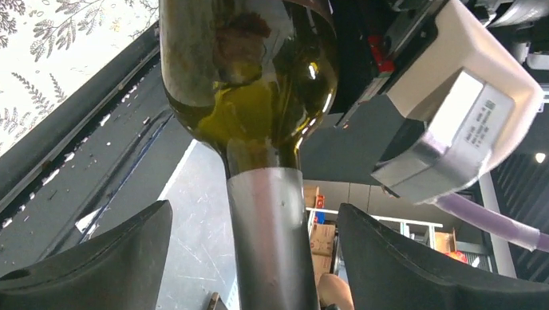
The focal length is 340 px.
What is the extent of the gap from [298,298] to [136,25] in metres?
0.314

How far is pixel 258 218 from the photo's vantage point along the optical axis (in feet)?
0.380

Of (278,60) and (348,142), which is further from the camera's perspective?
(348,142)

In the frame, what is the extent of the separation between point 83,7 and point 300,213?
0.256 metres

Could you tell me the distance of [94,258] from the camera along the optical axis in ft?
0.266

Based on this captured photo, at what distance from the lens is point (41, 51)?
0.763 feet

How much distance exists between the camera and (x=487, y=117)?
0.396ft

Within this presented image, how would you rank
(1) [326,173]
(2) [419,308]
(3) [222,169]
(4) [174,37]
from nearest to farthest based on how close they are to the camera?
(2) [419,308], (4) [174,37], (3) [222,169], (1) [326,173]

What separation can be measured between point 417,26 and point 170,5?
98 mm

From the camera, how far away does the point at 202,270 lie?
51.4 cm

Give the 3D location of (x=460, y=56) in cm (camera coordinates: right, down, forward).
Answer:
(6.8, -3.6, 12.9)

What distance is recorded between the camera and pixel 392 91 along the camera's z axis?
0.171m

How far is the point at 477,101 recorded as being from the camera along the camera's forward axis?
12.2cm

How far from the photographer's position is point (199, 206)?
0.492m

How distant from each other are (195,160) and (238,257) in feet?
1.186

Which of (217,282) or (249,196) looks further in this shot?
(217,282)

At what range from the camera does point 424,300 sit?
71 mm

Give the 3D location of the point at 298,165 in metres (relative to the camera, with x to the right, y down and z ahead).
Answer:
(0.009, 0.004, 0.129)

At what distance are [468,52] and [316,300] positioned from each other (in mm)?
103

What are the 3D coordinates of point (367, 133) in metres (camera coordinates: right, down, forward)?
(0.240, -0.055, 0.900)

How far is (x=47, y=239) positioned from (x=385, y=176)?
0.246 metres

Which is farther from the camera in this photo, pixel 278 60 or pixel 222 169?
pixel 222 169

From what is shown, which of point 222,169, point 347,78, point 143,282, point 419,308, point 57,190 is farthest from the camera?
point 222,169
